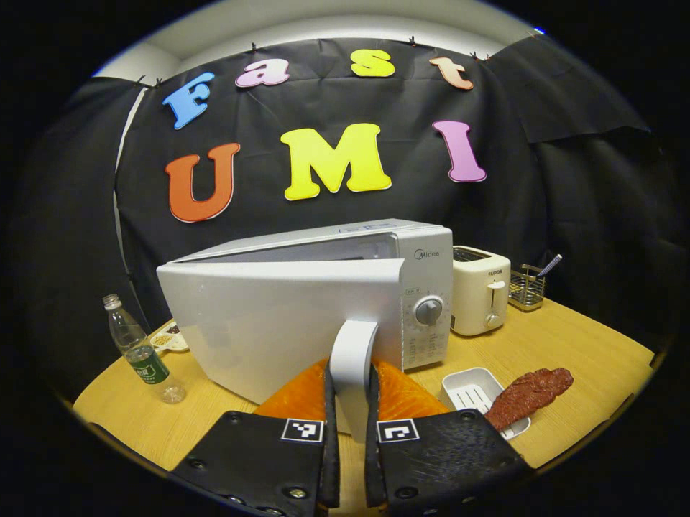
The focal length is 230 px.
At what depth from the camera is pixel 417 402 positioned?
0.078m

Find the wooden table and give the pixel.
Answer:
(581, 345)

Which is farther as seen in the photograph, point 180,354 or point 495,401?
point 180,354

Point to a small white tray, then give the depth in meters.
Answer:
(470, 391), 0.225 meters

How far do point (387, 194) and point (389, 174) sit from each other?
78 millimetres

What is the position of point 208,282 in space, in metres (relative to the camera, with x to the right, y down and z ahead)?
(-0.117, 0.023, 0.172)

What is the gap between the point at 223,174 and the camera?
2.071 feet

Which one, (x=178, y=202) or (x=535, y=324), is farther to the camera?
(x=178, y=202)

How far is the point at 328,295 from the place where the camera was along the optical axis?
0.130 meters

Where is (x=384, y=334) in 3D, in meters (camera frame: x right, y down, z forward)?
(0.023, 0.051, 0.127)

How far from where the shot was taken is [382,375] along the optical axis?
0.108 metres

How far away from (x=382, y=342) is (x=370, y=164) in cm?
68.1

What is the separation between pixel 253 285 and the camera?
0.149 meters

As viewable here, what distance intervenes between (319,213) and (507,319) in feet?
1.974

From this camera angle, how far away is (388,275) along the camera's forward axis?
4.75 inches

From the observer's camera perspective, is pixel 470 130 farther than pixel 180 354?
Yes

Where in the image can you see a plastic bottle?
(139, 351)

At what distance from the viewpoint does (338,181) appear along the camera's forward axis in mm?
679

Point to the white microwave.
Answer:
[401,287]

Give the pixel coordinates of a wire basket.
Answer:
(527, 287)

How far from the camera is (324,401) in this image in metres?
0.084

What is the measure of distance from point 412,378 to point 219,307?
288mm

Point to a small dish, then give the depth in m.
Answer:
[169,338], 0.429 m
